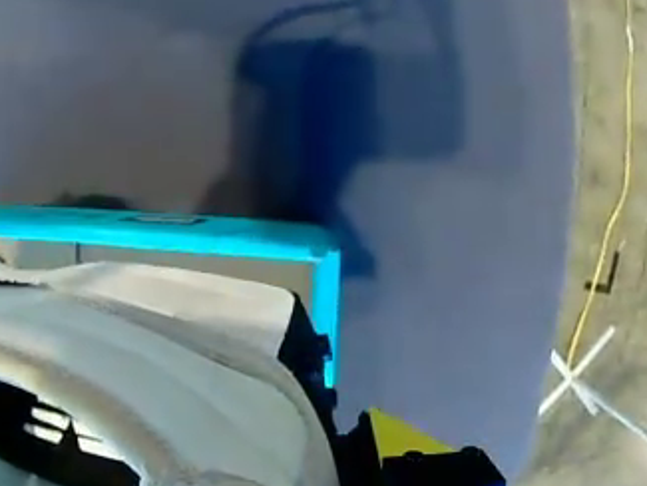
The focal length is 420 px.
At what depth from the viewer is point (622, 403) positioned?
48.96 inches

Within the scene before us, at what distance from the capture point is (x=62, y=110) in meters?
0.321

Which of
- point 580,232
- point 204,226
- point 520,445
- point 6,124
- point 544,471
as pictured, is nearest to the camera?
point 204,226

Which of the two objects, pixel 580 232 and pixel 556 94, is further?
pixel 580 232

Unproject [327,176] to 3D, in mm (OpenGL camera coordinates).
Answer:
(3, 54, -338)

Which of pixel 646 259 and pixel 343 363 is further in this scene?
pixel 646 259

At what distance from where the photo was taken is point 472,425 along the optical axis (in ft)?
1.199

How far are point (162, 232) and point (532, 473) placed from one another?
1619mm

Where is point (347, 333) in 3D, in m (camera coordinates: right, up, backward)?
(0.020, -0.077, -0.351)

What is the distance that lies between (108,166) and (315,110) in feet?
0.607

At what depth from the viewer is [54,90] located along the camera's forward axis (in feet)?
1.045

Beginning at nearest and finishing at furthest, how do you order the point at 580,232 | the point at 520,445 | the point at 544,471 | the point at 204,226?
1. the point at 204,226
2. the point at 520,445
3. the point at 580,232
4. the point at 544,471

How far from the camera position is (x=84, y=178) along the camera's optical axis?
0.329 metres

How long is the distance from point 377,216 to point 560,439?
1439 millimetres

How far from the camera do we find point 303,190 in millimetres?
338

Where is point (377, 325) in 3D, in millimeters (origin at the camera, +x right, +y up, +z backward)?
(46, -70, -352)

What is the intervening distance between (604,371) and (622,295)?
28.3 centimetres

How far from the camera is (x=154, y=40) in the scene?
12.56 inches

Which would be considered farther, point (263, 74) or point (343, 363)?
point (343, 363)

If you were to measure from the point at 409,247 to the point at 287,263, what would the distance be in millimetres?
101

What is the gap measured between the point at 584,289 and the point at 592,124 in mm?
541

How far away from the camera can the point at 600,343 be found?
3.973 ft

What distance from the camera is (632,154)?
3.734 ft
